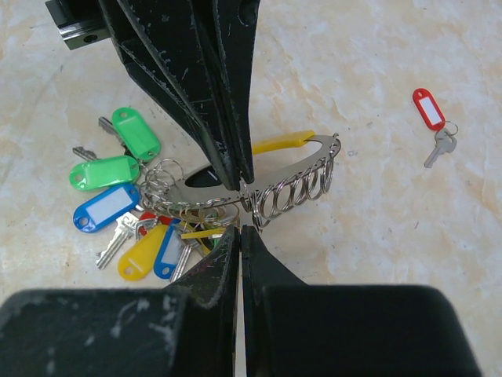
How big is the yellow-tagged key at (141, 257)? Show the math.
Actual size ≈ 4.1 cm
Opposite edges: (122, 277), (164, 235)
Size in pixels = √((164 − 122)² + (277 − 235)²) = 59 px
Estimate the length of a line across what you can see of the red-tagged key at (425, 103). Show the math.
Actual size ≈ 4.9 cm
Opposite edges: (417, 88), (440, 129)
Size in pixels = √((440 − 417)² + (129 − 88)²) = 47 px
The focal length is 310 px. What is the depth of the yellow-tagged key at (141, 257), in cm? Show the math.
Distance from the camera = focal length × actual size ÷ size in pixels = 310 × 4.1 ÷ 59 = 21.5 cm
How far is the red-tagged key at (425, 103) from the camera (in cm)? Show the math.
Distance from the camera = focal length × actual size ÷ size in pixels = 310 × 4.9 ÷ 47 = 32.3 cm
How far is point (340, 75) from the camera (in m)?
0.305
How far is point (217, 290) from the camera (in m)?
0.073
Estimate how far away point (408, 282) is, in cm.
27.2
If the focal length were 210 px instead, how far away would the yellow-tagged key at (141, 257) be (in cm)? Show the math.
Distance from the camera = focal length × actual size ÷ size in pixels = 210 × 4.1 ÷ 59 = 14.6 cm
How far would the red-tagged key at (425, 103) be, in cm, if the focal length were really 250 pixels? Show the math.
Distance from the camera = focal length × actual size ÷ size in pixels = 250 × 4.9 ÷ 47 = 26.1 cm
